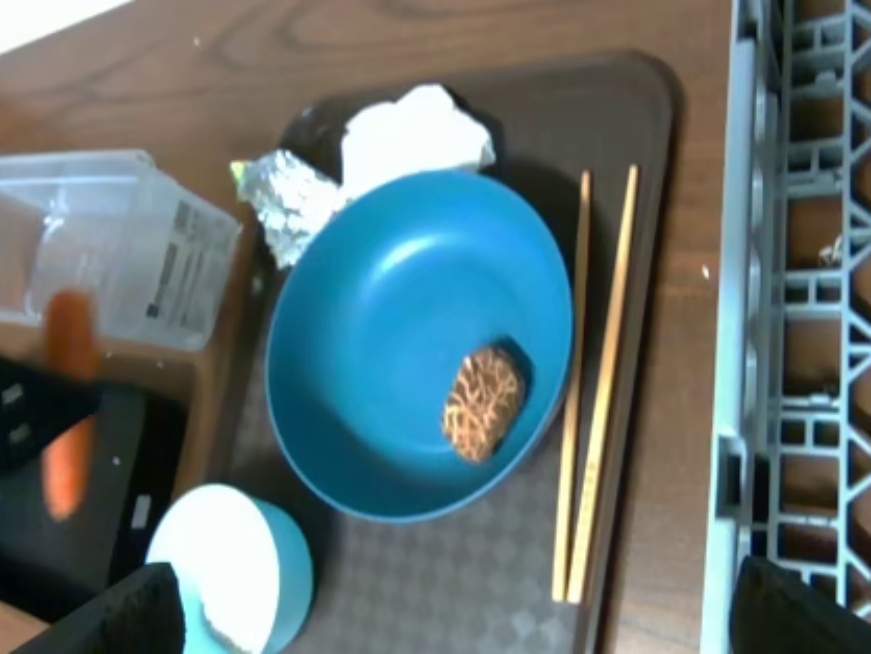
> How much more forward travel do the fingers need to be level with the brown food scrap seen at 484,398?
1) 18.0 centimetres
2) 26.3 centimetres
2
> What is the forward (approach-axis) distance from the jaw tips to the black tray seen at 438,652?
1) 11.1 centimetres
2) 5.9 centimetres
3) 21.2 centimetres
3
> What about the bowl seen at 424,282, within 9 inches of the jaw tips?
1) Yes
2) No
2
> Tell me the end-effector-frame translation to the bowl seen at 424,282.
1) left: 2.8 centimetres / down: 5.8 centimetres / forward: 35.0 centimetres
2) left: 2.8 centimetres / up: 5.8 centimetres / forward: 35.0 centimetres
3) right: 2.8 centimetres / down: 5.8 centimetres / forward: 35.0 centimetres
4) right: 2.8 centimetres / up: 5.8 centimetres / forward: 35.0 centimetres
1
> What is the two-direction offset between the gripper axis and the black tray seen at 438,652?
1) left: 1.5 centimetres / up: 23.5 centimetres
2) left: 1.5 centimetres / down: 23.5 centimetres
2
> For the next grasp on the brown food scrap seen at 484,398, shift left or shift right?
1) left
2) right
2
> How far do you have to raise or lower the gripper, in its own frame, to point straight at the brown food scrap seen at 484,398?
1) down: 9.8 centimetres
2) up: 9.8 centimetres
1
